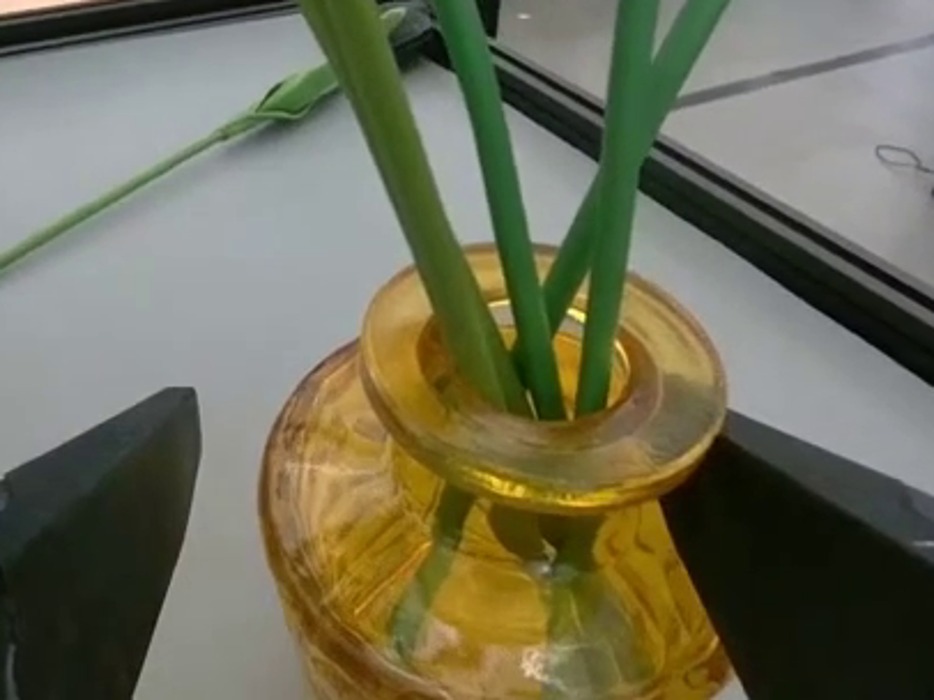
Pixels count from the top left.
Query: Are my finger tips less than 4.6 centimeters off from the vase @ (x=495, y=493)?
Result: yep
